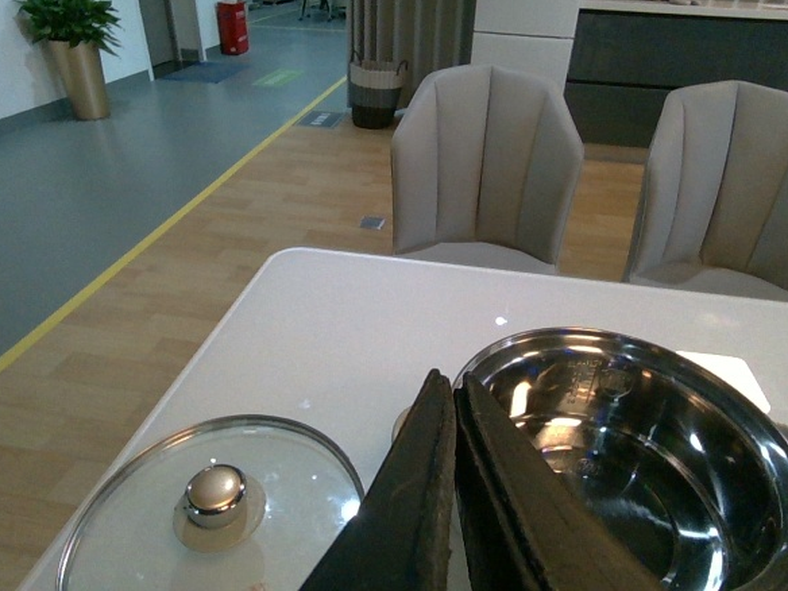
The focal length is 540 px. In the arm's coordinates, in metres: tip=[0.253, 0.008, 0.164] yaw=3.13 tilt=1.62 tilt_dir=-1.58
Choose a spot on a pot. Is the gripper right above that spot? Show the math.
Pot: pixel (687, 470)
Where the gripper would land: below the image
Gap right in the image ≈ 0.225 m
Gap up in the image ≈ 0.223 m
Image right, in the arm's axes = (cos(yaw), sin(yaw)) = (cos(3.13), sin(3.13)) = (-1.000, 0.012)
Image up, in the arm's axes = (-sin(yaw), cos(yaw)) = (-0.012, -1.000)
Move = gap right × image right + gap up × image up = 0.225 × (-1.000, 0.012) + 0.223 × (-0.012, -1.000) = (-0.228, -0.220) m
New position = tip + move = (0.253, 0.008) + (-0.228, -0.220) = (0.025, -0.212) m
Length of the move = √((-0.228)² + (-0.220)²) = 0.317 m
Lined up (within 0.02 m)? 0.317 ≥ 0.02, so no
